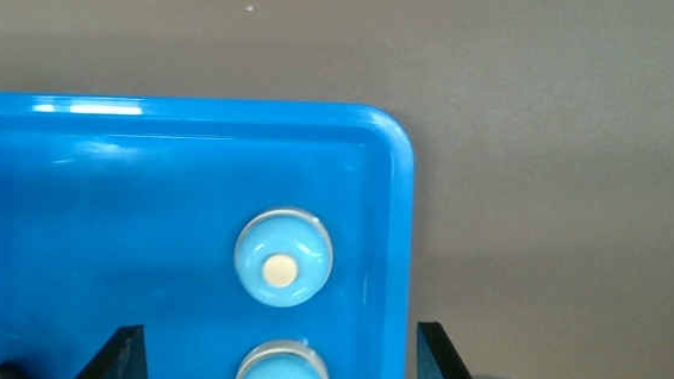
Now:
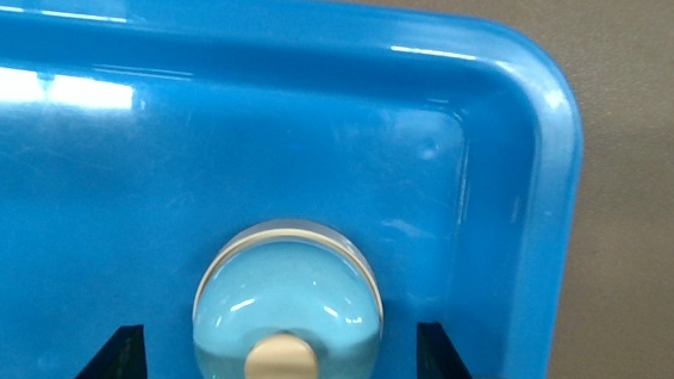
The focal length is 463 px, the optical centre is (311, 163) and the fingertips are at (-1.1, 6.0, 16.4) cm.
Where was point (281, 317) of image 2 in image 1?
[278, 248]
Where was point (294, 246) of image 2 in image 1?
[283, 217]
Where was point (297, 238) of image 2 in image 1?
[285, 214]
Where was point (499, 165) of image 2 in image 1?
[381, 171]
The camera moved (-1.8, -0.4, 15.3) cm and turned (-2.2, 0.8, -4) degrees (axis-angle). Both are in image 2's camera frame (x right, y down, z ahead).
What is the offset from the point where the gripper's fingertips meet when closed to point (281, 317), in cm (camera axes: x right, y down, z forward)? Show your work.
Same point in image 1: (278, 248)
Lens distortion: small
Corrected for the turn = (278, 248) rotated by (2.2, -0.8, 4) degrees = (267, 227)
Disparity in y = 227 − 317 = -90 px
Pixels from centre = 227 − 163 = 64 px
Depth = (focal length × move down − pixels from centre × move ahead) ÷ disparity = (463 × (-0.4) − 64 × 15.3) ÷ (-90) = (-185.2 − 979.2) ÷ (-90) = -1164.4 ÷ (-90) = 12.9 cm
Right of the camera = (x − centre x) × depth ÷ focal length = (281 − 311) × 12.9 ÷ 463 = -0.8 cm
Down from the camera = (y − centre y) × depth ÷ focal length = (317 − 163) × 12.9 ÷ 463 = 4.3 cm
Offset = (right, down, depth) − fingertips = (-0.8, 4.3, 12.9) − (-1.1, 6.0, 16.4) = (0.3, -1.7, -3.5) cm
Is that point where the fingertips would close? no
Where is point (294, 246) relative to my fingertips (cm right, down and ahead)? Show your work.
Same point in image 1: (283, 217)
Lens distortion: small
Corrected for the turn = (283, 217) rotated by (2.2, -0.8, 4) degrees = (274, 197)
Disparity in y = 197 − 246 = -49 px
Pixels from centre = 197 − 163 = 34 px
Depth = (focal length × move down − pixels from centre × move ahead) ÷ disparity = (463 × (-0.4) − 34 × 15.3) ÷ (-49) = (-185.2 − 520.2) ÷ (-49) = -705.4 ÷ (-49) = 14.4 cm
Right of the camera = (x − centre x) × depth ÷ focal length = (294 − 311) × 14.4 ÷ 463 = -0.5 cm
Down from the camera = (y − centre y) × depth ÷ focal length = (246 − 163) × 14.4 ÷ 463 = 2.6 cm
Offset = (right, down, depth) − fingertips = (-0.5, 2.6, 14.4) − (-1.1, 6.0, 16.4) = (0.6, -3.4, -2.0) cm
Is that point where the fingertips would close? no
